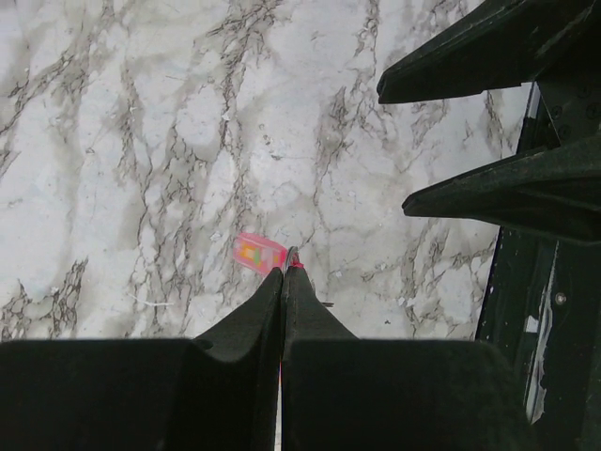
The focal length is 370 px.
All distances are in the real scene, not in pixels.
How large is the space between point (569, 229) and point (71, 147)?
0.391 metres

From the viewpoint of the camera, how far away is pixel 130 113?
35.9 cm

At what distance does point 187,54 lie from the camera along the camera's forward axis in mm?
378

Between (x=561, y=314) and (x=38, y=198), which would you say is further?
(x=561, y=314)

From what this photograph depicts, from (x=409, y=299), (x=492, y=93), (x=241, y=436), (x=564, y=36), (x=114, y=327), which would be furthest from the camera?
(x=492, y=93)

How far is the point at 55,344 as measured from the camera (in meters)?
0.034

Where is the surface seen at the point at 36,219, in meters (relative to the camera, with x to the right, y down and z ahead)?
(-0.243, -0.010, 0.331)

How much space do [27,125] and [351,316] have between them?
35.7 centimetres

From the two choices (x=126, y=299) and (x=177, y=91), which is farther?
(x=177, y=91)

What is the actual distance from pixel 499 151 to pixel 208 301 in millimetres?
347

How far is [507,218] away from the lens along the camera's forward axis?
0.463ft

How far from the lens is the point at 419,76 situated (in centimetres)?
14.5

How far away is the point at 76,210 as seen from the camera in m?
0.336

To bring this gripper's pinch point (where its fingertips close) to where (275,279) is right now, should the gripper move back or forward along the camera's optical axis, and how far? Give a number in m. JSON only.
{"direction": "back", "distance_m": 0.023}

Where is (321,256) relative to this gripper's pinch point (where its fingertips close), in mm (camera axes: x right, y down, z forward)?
(24, 6, 210)

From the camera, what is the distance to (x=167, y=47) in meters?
0.377

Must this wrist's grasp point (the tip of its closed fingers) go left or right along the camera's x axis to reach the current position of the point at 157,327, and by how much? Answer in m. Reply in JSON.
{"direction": "left", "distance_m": 0.124}

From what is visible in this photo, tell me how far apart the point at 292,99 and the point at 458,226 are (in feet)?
0.719

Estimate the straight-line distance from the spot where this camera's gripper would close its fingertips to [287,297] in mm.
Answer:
42

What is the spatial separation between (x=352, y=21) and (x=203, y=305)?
0.346 m

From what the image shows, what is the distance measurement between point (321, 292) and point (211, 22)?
30.6 cm

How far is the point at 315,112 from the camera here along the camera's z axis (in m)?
0.386

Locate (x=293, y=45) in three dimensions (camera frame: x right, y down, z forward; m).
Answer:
(-0.011, -0.200, 0.396)

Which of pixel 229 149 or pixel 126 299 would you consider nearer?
pixel 126 299

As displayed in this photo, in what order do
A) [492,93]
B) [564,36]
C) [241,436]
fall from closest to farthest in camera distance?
[241,436]
[564,36]
[492,93]

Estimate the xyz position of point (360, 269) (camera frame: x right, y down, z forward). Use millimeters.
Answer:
(55, 38, 362)

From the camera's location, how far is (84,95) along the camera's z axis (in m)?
0.357
